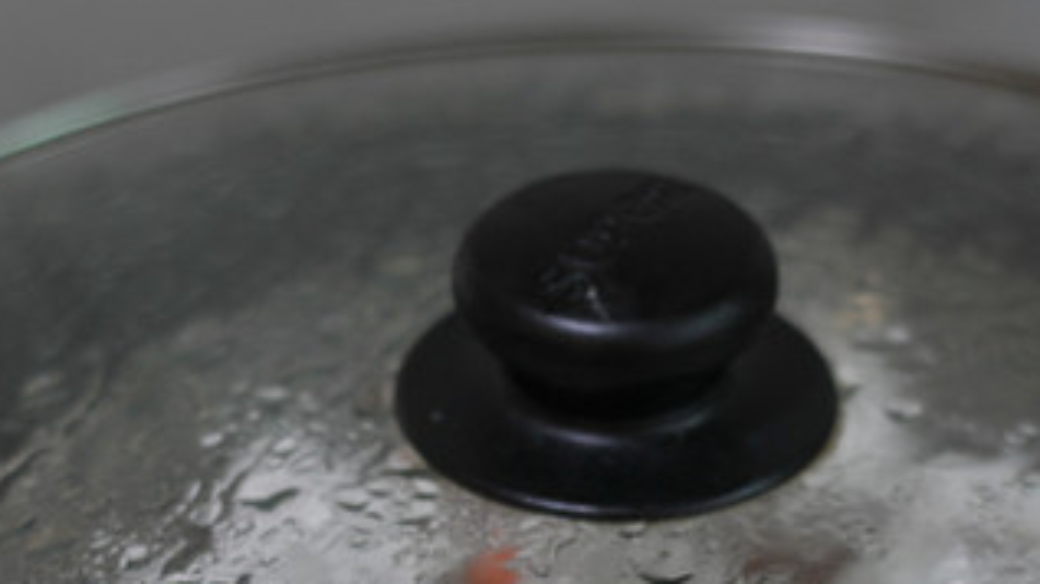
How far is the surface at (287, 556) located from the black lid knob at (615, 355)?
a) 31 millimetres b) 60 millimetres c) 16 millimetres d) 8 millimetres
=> b
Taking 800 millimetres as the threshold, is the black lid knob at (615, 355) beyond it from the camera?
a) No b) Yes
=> a
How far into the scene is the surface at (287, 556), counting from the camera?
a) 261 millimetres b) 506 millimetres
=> b
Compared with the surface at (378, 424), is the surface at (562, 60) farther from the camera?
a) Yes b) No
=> a
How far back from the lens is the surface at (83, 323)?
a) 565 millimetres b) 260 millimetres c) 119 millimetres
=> a
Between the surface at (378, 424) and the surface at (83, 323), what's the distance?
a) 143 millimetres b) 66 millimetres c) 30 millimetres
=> b
